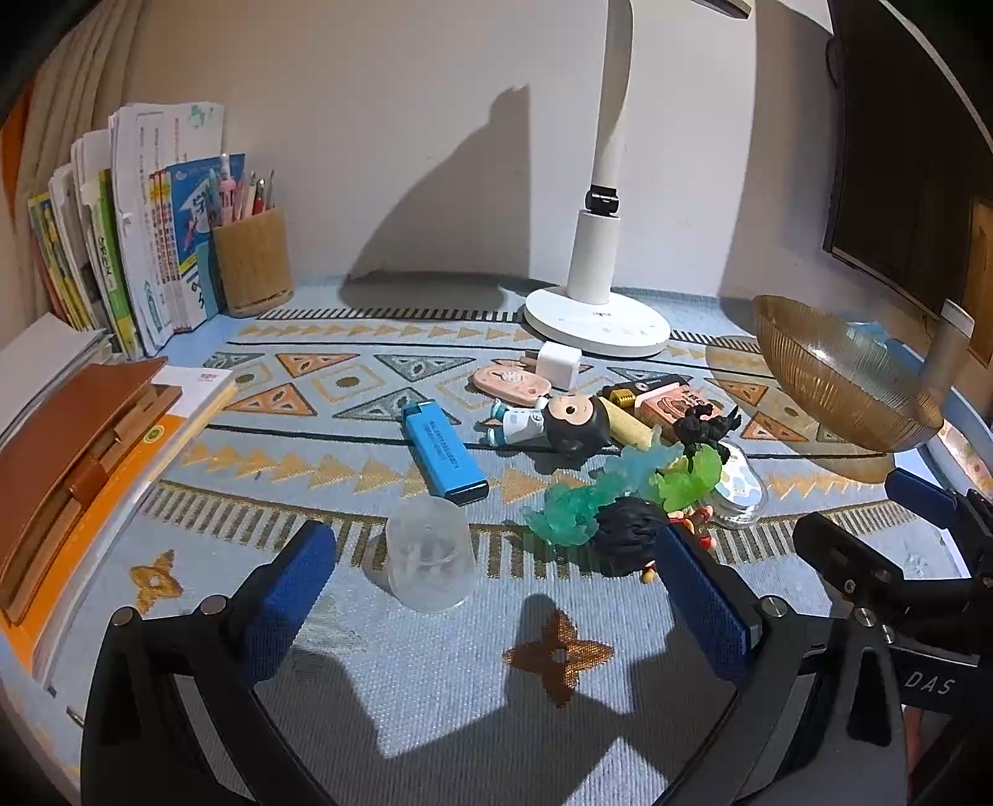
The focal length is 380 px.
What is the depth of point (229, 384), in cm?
25.1
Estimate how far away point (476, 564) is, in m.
0.163
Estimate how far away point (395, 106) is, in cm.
33.1
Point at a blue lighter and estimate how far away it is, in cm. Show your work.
Position in the image: (444, 451)
Edge pixels: (418, 467), (461, 441)
Size in the image = √((461 - 418)² + (467 - 441)²) = 50 px
True size ≈ 2.8 cm
Depth = focal length × true size / size in the image = 380 × 2.8 / 50 = 21.3 cm
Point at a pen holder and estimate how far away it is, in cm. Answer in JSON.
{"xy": [253, 261], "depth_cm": 35.4}
